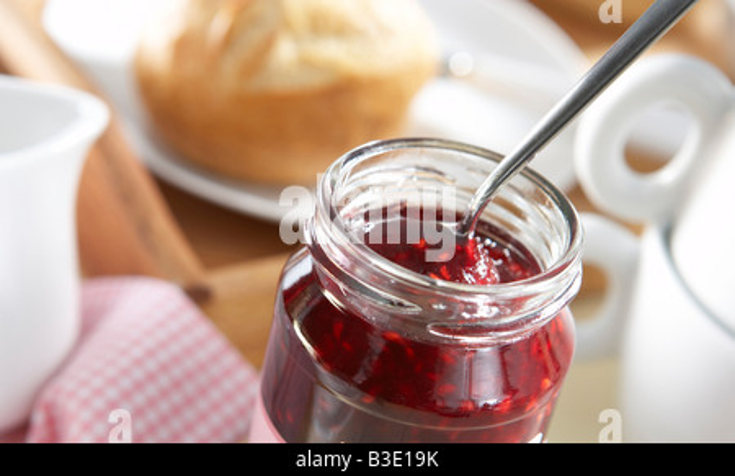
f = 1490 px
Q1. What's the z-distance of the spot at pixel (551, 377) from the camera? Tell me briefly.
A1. Around 36 centimeters.

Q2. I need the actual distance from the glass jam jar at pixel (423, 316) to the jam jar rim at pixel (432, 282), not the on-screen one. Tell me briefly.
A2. roughly 1 centimeter

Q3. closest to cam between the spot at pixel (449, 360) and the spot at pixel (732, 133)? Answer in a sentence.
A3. The spot at pixel (449, 360) is the nearer one.

